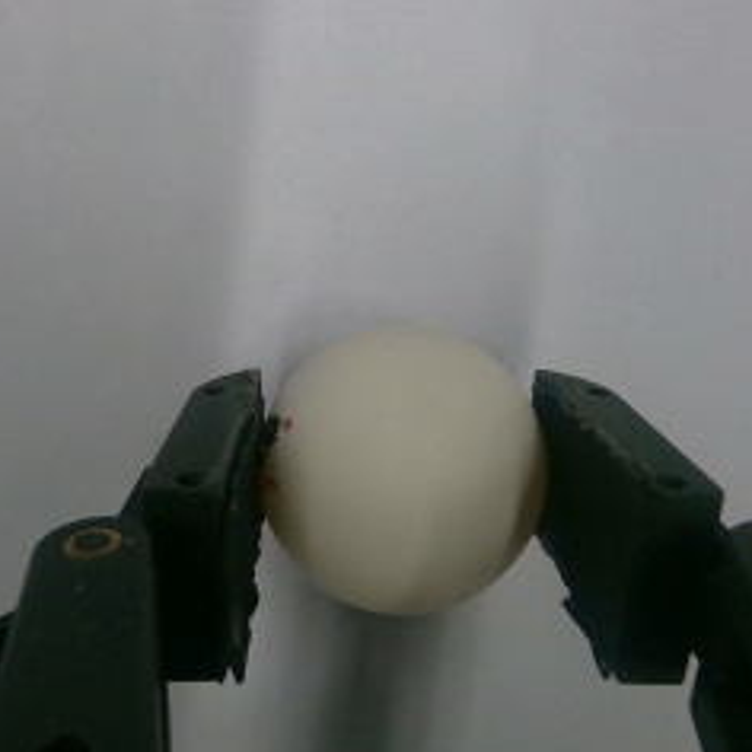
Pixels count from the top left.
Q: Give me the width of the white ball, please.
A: 1.3 inches.
